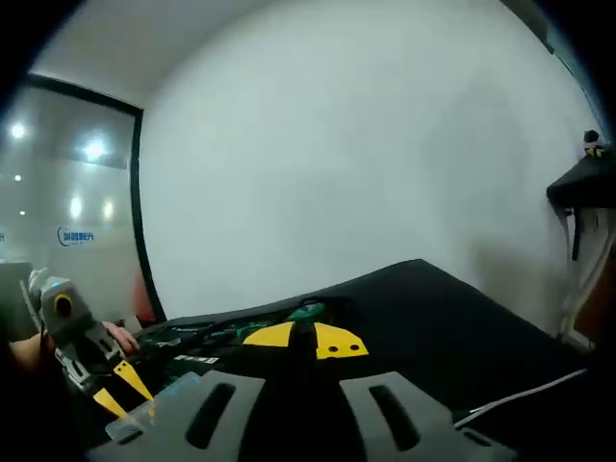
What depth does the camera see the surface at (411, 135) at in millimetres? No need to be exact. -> ~523 millimetres
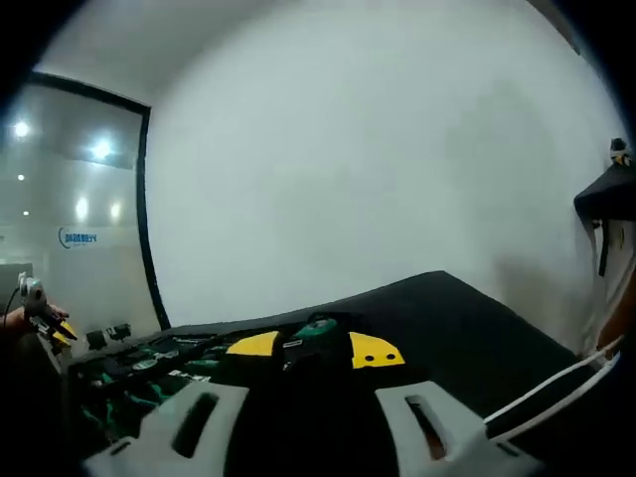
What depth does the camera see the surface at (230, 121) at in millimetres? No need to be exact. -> ~711 millimetres
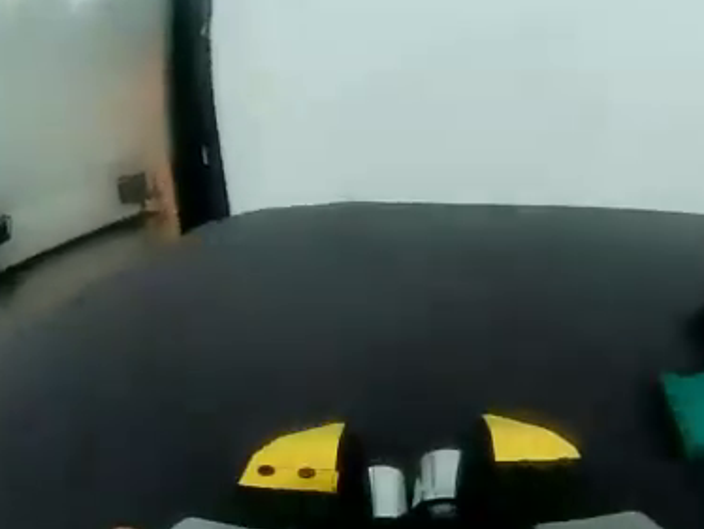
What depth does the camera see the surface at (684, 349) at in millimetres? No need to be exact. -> ~122 millimetres
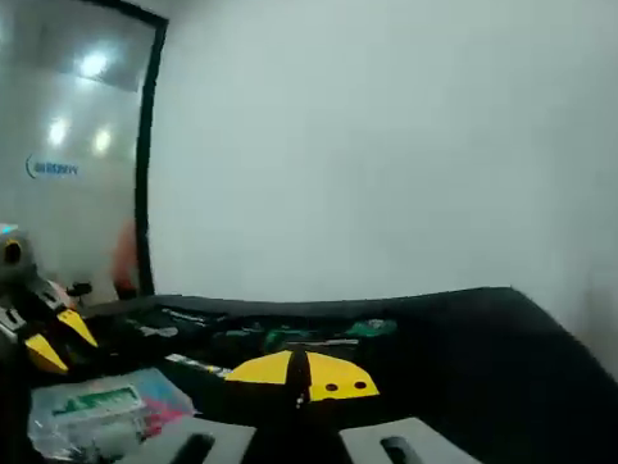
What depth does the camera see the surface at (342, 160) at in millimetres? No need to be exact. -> ~641 millimetres
